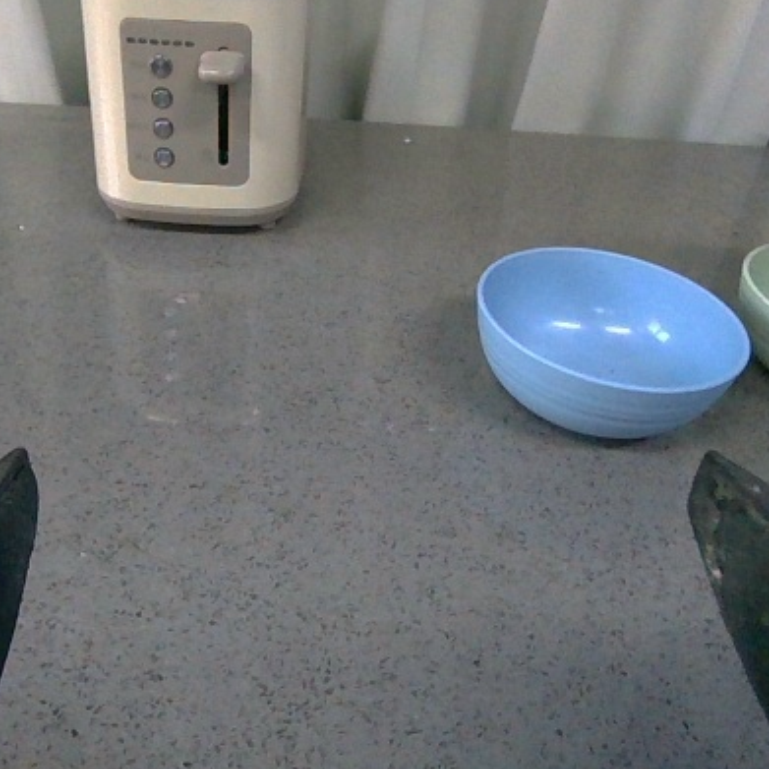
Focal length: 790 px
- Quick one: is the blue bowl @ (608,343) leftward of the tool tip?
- no
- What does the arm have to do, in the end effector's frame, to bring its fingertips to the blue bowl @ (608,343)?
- right: 178 mm, down: 169 mm, forward: 302 mm
